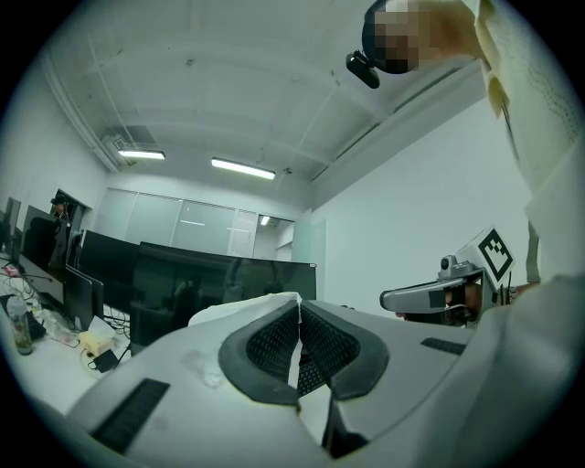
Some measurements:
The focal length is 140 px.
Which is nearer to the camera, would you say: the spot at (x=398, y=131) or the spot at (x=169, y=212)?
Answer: The closer one is the spot at (x=398, y=131).
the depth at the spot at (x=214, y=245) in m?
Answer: Around 2.53 m.
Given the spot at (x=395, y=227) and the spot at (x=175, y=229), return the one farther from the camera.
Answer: The spot at (x=175, y=229) lies farther out.
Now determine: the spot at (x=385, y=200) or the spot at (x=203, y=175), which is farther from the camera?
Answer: The spot at (x=203, y=175) is further.
